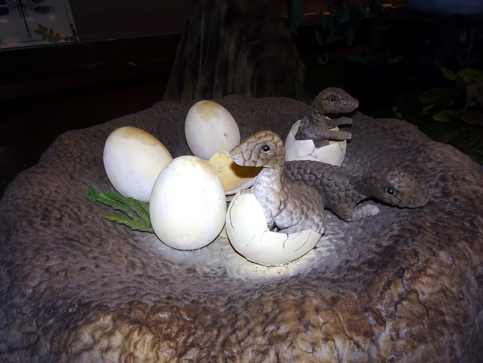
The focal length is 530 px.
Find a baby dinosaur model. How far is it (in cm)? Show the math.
Position in the image: (357, 187)
Edge pixels: (287, 177), (428, 199)
Size in pixels = √((428 - 287)² + (199 - 177)²) = 143 px
True size ≈ 22.4 cm
Distance from the camera = focal length × true size / size in pixels = 530 × 22.4 / 143 = 83.0 cm
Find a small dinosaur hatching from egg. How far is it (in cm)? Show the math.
Position in the image: (277, 187)
Edge pixels: (247, 139), (320, 234)
Size in pixels = √((320 - 247)² + (234 - 139)²) = 120 px
True size ≈ 17.6 cm
Distance from the camera = focal length × true size / size in pixels = 530 × 17.6 / 120 = 77.7 cm
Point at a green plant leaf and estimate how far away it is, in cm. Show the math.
Position in the image: (126, 208)
Edge pixels: (87, 189), (152, 227)
Size in pixels = √((152 - 87)² + (227 - 189)²) = 75 px
True size ≈ 12.5 cm
Distance from the camera = focal length × true size / size in pixels = 530 × 12.5 / 75 = 88.3 cm
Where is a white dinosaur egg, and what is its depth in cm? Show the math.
Position in the image: (261, 236)
Edge pixels: (227, 214), (302, 255)
Size in pixels = √((302 - 227)² + (255 - 214)²) = 85 px
True size ≈ 12.6 cm
Distance from the camera = focal length × true size / size in pixels = 530 × 12.6 / 85 = 78.6 cm
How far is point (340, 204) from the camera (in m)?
0.834
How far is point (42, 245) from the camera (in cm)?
75.3
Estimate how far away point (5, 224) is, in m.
0.795
